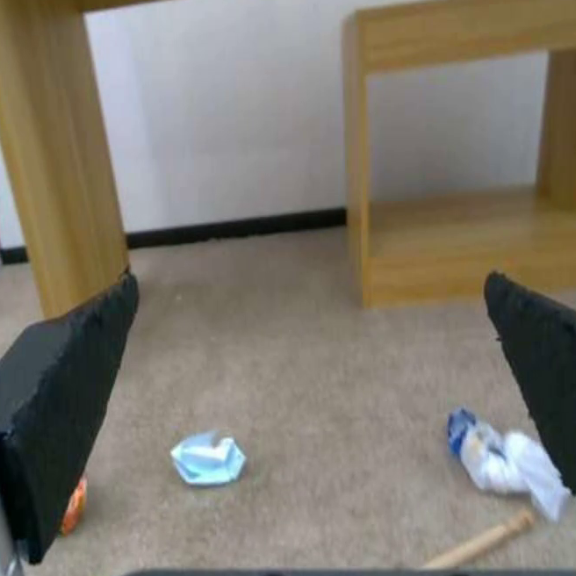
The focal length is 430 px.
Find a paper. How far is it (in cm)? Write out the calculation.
Position in the image: (206, 462)
Endpoints: (176, 467), (241, 451)
Span in the image = √((241 − 176)² + (467 − 451)²) = 67 px
Physical span ≈ 10.5 cm
Distance = focal length × physical span ÷ span in the image = 430 × 10.5 ÷ 67 = 67.4 cm
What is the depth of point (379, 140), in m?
1.431
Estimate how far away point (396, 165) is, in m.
1.451
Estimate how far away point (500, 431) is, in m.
0.689
